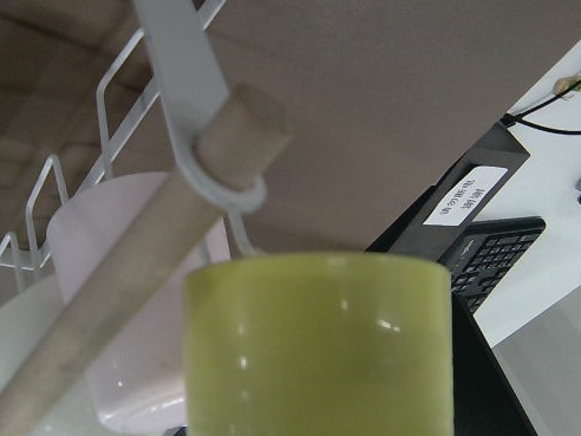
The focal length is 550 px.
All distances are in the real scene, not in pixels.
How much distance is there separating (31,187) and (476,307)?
73.8cm

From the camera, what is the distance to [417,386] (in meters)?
0.120

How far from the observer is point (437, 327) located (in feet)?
0.417

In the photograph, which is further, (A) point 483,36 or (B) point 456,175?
(B) point 456,175

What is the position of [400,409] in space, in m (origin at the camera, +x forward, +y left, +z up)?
(0.116, -0.023, -0.040)

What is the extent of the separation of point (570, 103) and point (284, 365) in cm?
57.7

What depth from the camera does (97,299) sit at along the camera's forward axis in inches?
4.52

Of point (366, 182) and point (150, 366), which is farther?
point (366, 182)

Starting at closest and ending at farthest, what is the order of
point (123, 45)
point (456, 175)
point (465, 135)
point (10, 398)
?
point (10, 398)
point (123, 45)
point (465, 135)
point (456, 175)

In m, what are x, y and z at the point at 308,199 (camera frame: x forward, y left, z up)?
(0.393, -0.013, 0.014)

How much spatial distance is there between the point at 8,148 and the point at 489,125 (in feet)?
1.035

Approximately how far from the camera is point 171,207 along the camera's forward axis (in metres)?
0.101

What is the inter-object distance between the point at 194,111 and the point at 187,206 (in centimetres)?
2.0

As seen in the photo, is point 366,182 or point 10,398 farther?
point 366,182

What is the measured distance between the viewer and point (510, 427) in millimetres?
451

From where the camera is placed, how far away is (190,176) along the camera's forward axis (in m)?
0.095

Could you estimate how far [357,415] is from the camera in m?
0.112

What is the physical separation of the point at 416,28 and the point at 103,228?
0.696 feet

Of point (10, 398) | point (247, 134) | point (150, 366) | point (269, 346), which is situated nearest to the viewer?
point (247, 134)

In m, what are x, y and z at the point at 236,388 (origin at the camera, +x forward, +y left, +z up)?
(0.117, 0.012, -0.036)

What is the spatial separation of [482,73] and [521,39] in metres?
0.030

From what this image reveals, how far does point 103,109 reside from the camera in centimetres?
25.3

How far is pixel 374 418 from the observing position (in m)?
0.113
